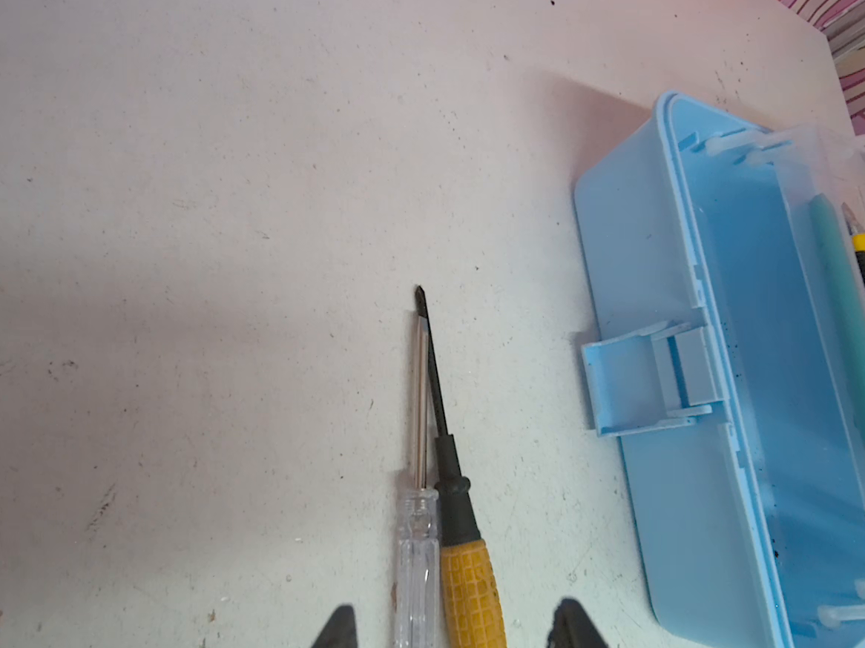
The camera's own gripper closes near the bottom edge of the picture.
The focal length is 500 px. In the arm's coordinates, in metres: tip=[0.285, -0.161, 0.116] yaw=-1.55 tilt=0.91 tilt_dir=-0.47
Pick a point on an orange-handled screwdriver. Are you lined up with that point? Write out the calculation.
Orange-handled screwdriver: pixel (474, 609)
Going straight down, the gripper lands at: (294, 583)
Offset right in the picture ≈ 0.065 m
Offset up in the picture ≈ -0.010 m
Picture right, in the arm's axes = (cos(yaw), sin(yaw)) = (cos(-1.55), sin(-1.55)) = (0.021, -1.000)
Picture up, in the arm's axes = (-sin(yaw), cos(yaw)) = (1.000, 0.021)
Move = offset right × picture right + offset up × picture up = 0.065 × (0.021, -1.000) + (-0.010) × (1.000, 0.021) = (-0.009, -0.065) m
Goal = tip + move = (0.285, -0.161) + (-0.009, -0.065) = (0.276, -0.226) m
Distance to move = √((-0.009)² + (-0.065)²) = 0.066 m
Lined up (within 0.02 m)? 0.066 ≥ 0.02, so no
